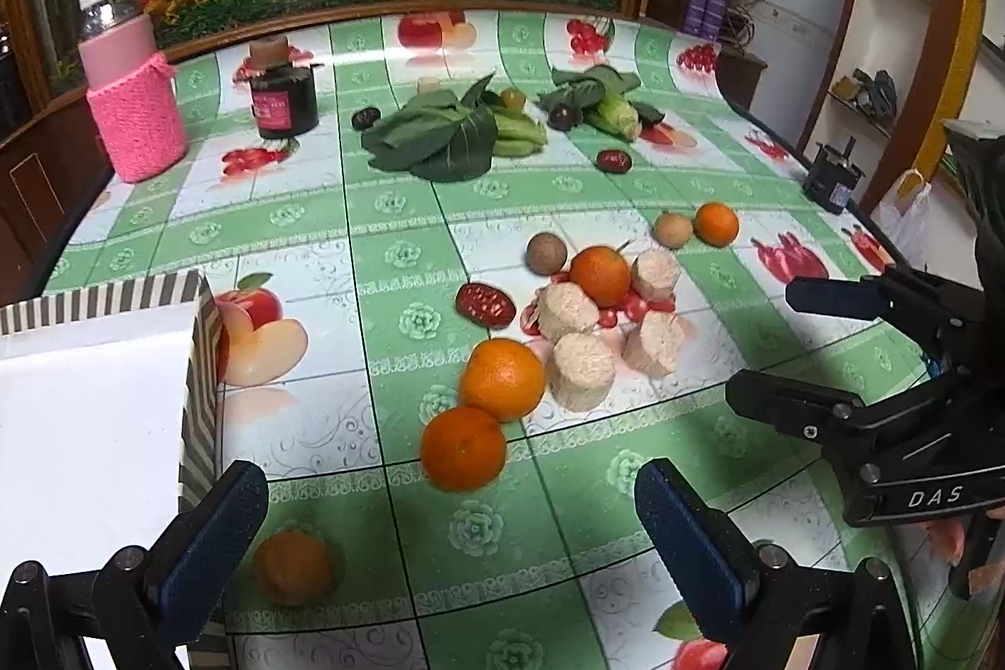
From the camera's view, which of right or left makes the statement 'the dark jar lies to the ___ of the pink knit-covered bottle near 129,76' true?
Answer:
right
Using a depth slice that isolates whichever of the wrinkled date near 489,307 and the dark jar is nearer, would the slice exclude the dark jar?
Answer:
yes
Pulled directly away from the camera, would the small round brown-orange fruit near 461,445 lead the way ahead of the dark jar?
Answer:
no
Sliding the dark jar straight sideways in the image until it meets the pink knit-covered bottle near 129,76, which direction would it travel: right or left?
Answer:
left
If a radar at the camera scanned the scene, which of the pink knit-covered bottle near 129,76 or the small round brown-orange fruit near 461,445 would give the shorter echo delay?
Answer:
the small round brown-orange fruit
